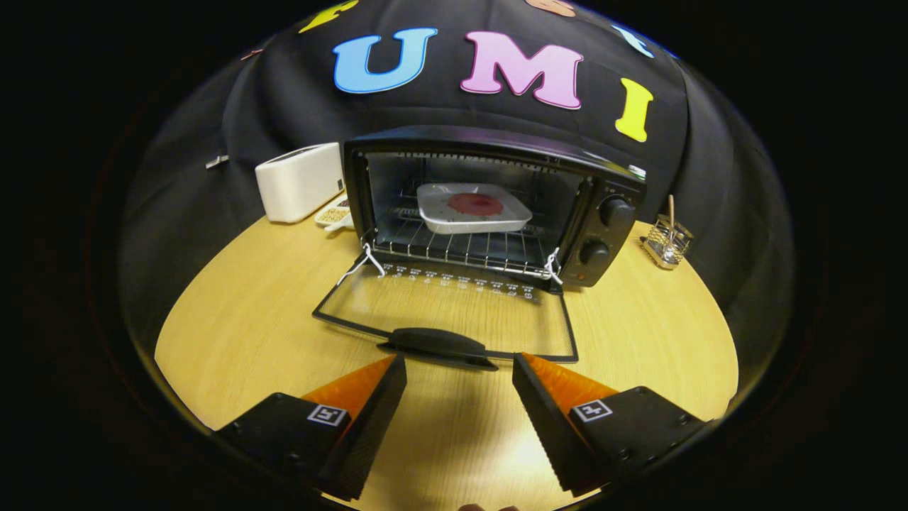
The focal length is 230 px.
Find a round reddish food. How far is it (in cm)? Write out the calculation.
Pixel: (477, 204)
Edge pixels: (449, 200), (503, 208)
Size in pixels = sqrt((503 - 449)^2 + (208 - 200)^2) = 55 px
Physical size ≈ 7.7 cm
Depth = focal length * physical size / size in pixels = 230 * 7.7 / 55 = 32.2 cm
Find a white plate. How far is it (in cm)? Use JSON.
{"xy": [445, 221], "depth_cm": 26.3}
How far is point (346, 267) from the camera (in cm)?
31.0
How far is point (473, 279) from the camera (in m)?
0.311
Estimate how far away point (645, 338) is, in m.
0.233
